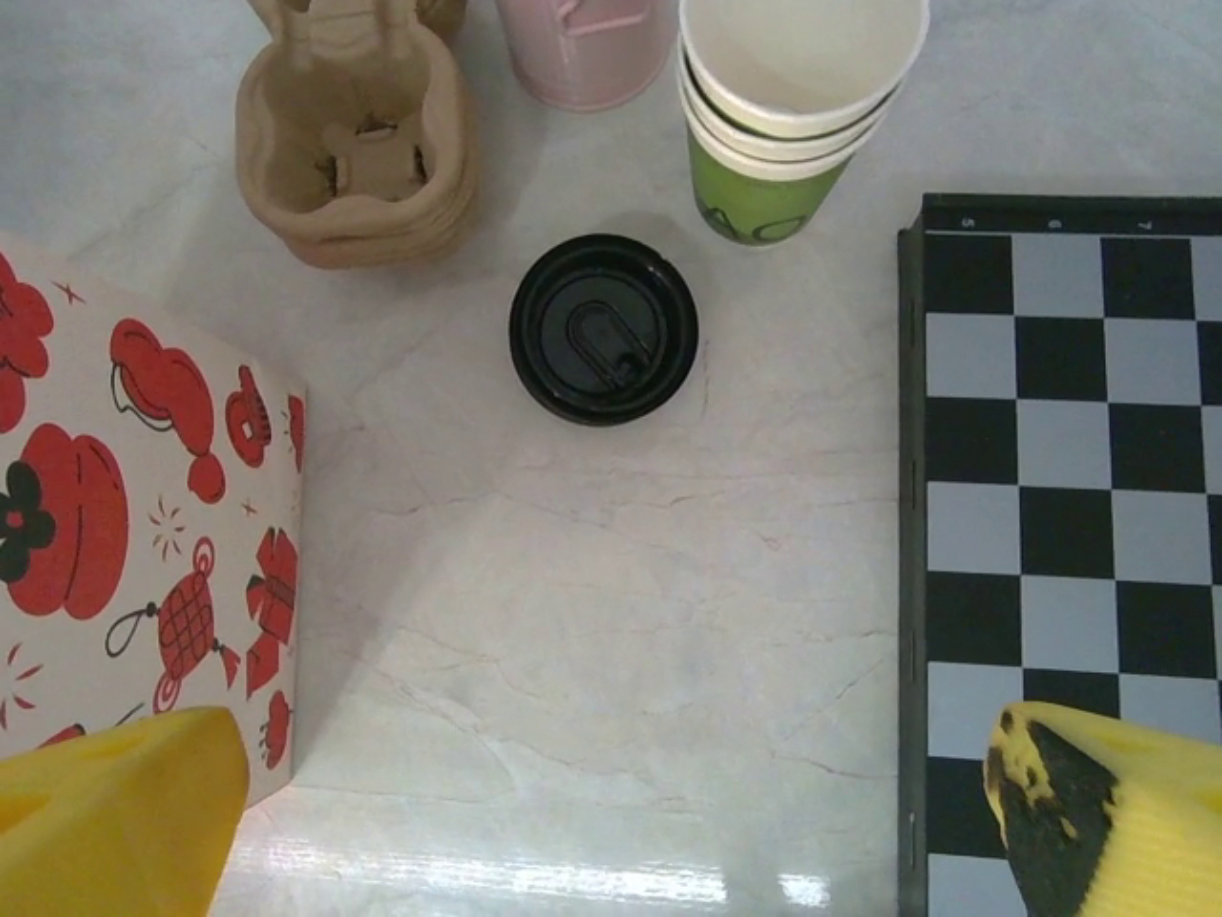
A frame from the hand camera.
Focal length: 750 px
From the gripper camera's point of view, where exactly is the coffee? Please answer with x, y, z in inches using the axes x right, y down, z forward. (0.0, -2.6, 14.8)
